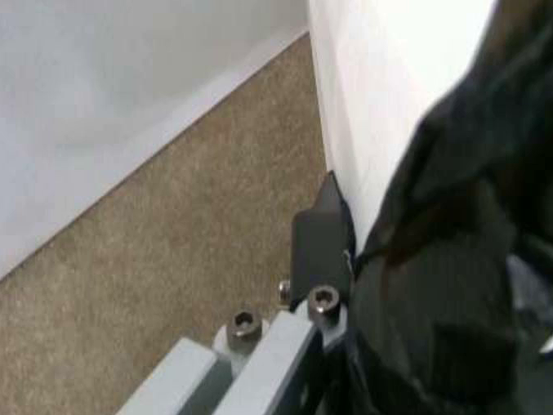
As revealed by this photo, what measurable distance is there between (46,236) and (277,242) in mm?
189

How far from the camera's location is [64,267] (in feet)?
1.16

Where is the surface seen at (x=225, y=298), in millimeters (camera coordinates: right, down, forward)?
(-44, 61, 364)

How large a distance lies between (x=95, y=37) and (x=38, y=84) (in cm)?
3.4

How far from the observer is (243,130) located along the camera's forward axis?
1.306 feet

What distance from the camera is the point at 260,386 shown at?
76 millimetres

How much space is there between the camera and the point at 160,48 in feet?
0.87

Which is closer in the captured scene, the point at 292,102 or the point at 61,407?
the point at 61,407

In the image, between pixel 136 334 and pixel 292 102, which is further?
pixel 292 102

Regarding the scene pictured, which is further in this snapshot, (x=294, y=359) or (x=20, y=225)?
(x=20, y=225)

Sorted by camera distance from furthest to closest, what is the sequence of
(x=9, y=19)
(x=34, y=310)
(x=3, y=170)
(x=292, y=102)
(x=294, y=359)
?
(x=292, y=102), (x=34, y=310), (x=3, y=170), (x=9, y=19), (x=294, y=359)

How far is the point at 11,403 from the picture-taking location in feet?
1.07

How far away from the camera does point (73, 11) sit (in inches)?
7.90

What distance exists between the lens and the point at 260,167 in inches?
15.47

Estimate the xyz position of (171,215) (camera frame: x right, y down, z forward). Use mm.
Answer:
(-94, 5, 374)

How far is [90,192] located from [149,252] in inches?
2.49

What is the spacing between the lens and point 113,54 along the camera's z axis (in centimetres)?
23.7

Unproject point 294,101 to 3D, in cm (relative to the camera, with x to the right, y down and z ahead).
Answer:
(2.0, -8.1, 40.9)

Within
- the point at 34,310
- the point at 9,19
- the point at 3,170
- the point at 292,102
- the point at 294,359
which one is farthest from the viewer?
the point at 292,102

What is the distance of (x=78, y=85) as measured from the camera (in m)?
0.24

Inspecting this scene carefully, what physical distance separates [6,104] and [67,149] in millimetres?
59

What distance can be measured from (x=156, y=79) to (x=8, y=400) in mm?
222

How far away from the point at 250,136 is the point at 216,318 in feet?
0.44
